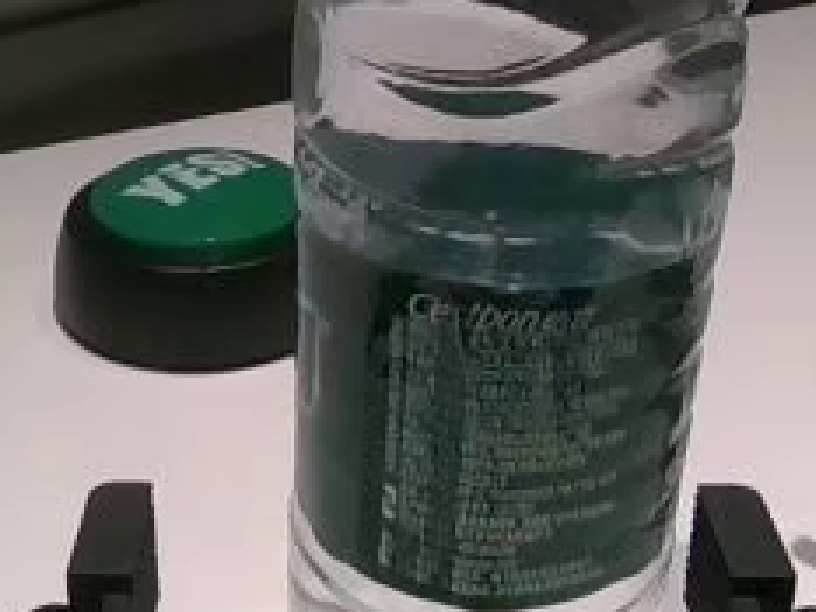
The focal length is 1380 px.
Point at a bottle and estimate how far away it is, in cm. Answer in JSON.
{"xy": [513, 190], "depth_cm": 17.8}
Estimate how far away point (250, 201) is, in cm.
39.2
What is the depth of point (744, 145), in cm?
53.3
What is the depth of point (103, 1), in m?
0.84
